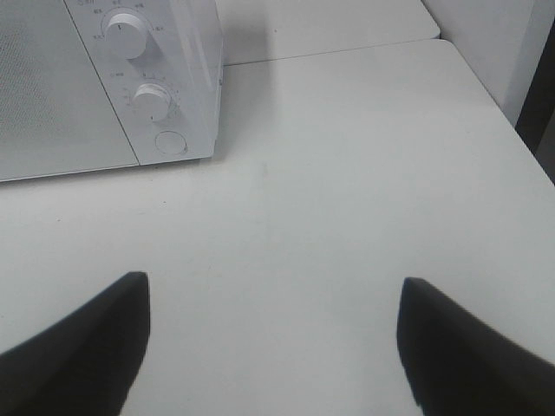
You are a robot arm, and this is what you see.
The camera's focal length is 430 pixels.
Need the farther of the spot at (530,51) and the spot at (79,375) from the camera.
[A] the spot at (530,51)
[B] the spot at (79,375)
[A] the spot at (530,51)
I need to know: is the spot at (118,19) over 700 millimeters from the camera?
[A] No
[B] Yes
[A] No
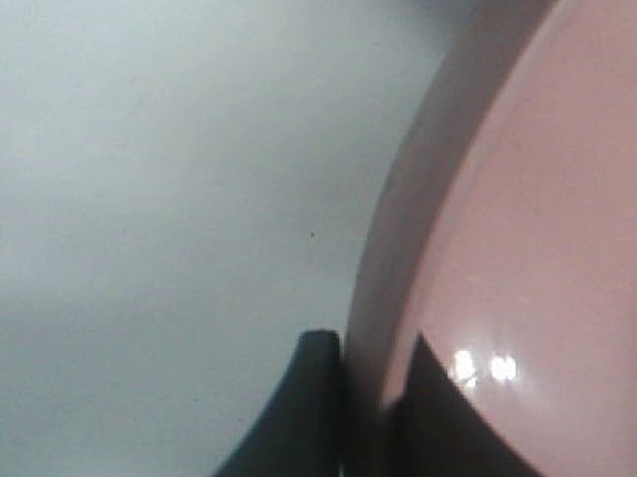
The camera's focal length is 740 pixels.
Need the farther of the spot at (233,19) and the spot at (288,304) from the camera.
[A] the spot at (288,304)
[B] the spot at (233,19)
[A] the spot at (288,304)
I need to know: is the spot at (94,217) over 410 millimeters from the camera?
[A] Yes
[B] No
[B] No
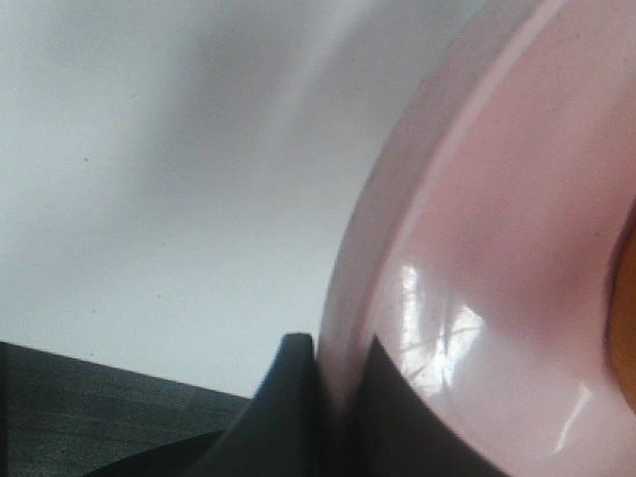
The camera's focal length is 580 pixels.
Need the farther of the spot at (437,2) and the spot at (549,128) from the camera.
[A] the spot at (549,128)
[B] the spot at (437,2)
[B] the spot at (437,2)
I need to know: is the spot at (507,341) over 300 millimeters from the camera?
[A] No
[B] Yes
[A] No
